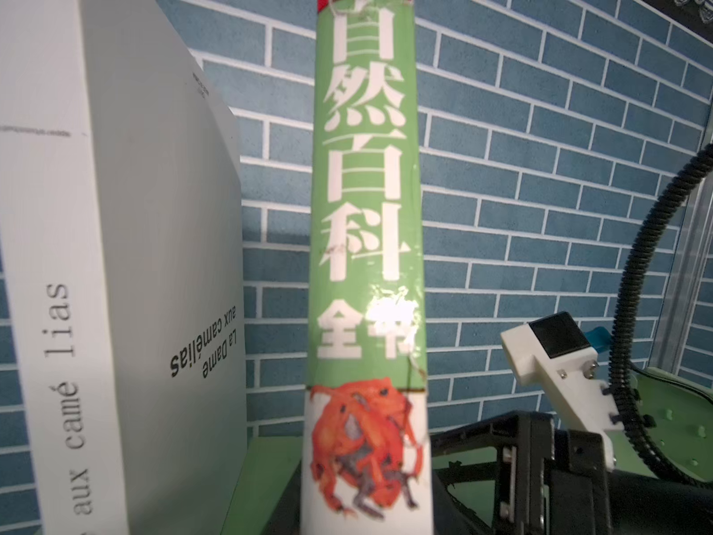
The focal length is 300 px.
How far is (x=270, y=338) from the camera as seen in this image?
35.4cm

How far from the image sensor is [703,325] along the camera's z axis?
1.805 ft

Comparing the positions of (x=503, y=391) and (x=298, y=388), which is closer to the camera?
(x=298, y=388)

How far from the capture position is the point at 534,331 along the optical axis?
0.19 m

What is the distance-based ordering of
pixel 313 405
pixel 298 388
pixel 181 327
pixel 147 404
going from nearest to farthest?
1. pixel 313 405
2. pixel 147 404
3. pixel 181 327
4. pixel 298 388

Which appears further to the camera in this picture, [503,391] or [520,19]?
[503,391]

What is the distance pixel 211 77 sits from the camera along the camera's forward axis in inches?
12.33

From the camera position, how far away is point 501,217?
0.44 m

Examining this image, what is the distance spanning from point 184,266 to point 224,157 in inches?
3.55

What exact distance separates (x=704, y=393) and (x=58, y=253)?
0.49m

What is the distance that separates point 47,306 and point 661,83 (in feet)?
2.54

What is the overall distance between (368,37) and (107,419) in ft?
0.44

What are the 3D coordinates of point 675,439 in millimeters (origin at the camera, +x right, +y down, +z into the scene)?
(339, 170, 298)

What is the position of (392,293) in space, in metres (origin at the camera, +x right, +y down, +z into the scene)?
(0.007, 0.005, 0.061)

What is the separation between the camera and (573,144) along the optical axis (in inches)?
18.19

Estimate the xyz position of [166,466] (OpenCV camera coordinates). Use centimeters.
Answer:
(-8.5, 8.3, 12.9)

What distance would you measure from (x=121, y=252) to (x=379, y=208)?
0.295 ft

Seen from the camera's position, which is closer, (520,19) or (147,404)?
(147,404)

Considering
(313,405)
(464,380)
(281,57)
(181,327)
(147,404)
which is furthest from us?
(464,380)

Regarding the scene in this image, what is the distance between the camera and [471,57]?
1.285ft

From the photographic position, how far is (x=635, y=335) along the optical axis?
579 mm

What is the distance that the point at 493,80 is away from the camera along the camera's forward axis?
40.5 cm

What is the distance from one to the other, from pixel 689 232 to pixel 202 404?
83.7cm
